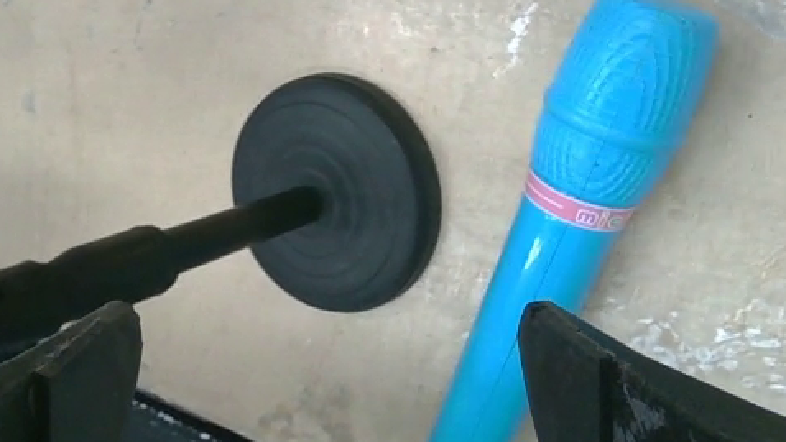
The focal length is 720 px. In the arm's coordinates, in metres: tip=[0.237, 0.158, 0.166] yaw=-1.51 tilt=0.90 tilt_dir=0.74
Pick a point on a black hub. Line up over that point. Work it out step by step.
Black hub: at (331, 138)
Going straight down, the gripper lands at: (546, 222)
Error right in the image ≈ -0.105 m
Error up in the image ≈ 0.019 m
Image right, in the arm's axes = (cos(yaw), sin(yaw)) = (cos(-1.51), sin(-1.51)) = (0.061, -0.998)
Image up, in the arm's axes = (-sin(yaw), cos(yaw)) = (0.998, 0.061)
Move = error right × image right + error up × image up = -0.105 × (0.061, -0.998) + 0.019 × (0.998, 0.061) = (0.013, 0.106) m
Target = tip + move = (0.237, 0.158) + (0.013, 0.106) = (0.250, 0.264) m
Distance to move = √(0.013² + 0.106²) = 0.107 m
Lined up already (within 0.02 m)? 0.107 ≥ 0.02, so no
